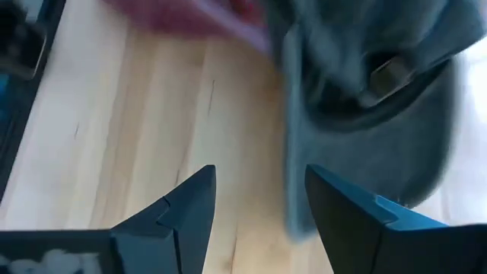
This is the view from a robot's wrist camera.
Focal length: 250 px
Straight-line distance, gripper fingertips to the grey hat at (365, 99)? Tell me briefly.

It measures 11.4 centimeters.

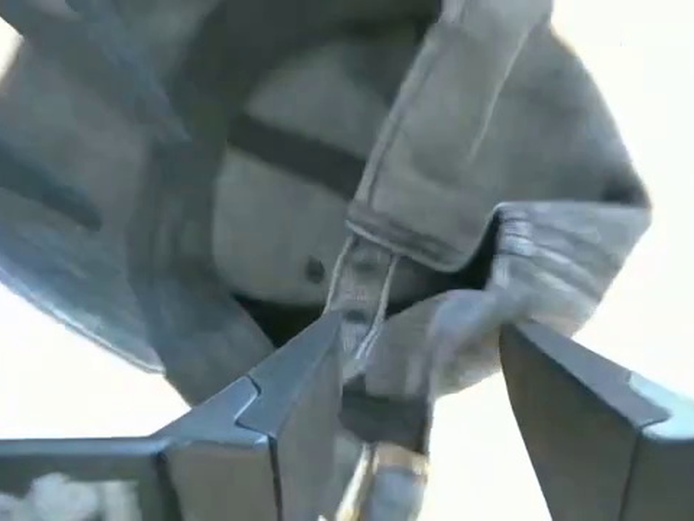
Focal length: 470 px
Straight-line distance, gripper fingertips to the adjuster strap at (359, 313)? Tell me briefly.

It measures 3.0 centimeters.

